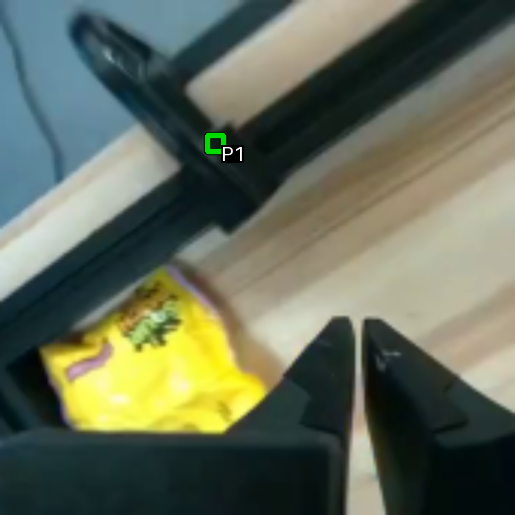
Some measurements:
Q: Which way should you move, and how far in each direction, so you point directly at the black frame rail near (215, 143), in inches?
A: 1.5 inches to the left, 1.7 inches up.
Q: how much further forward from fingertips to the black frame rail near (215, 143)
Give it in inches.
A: About 1.5 inches.
